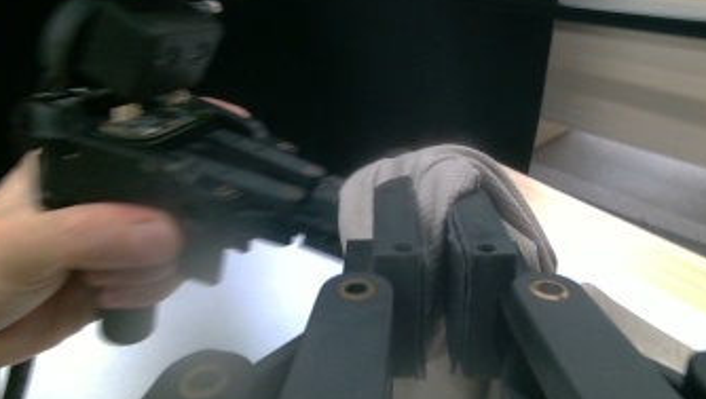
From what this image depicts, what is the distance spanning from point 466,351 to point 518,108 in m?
1.36

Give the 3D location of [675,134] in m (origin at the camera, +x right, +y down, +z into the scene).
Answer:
(0.988, -0.200, 1.327)

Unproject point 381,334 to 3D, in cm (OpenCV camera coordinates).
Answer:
(0.4, 1.8, 6.0)

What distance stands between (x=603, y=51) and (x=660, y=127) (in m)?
0.30

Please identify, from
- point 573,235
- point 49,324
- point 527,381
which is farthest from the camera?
point 573,235

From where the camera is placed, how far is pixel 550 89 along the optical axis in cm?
164.4

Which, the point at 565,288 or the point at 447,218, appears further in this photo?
the point at 447,218

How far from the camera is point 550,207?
0.53m

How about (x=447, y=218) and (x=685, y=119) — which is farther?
(x=685, y=119)

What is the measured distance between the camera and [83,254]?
0.517 ft

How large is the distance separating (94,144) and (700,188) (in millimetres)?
1644

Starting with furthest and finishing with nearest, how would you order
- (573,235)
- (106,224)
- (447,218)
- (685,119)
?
(685,119) > (573,235) > (106,224) > (447,218)

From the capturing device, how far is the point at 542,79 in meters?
1.25

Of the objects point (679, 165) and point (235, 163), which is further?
point (679, 165)

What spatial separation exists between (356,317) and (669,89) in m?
1.59

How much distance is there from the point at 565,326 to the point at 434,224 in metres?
0.04

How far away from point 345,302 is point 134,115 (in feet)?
0.47

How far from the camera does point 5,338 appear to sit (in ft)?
0.63

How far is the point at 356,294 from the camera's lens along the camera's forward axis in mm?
71

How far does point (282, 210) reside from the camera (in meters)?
0.16

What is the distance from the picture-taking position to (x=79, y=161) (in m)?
0.16

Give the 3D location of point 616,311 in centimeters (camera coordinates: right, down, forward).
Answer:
(22.1, 9.4, 37.1)

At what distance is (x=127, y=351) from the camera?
41.4 centimetres
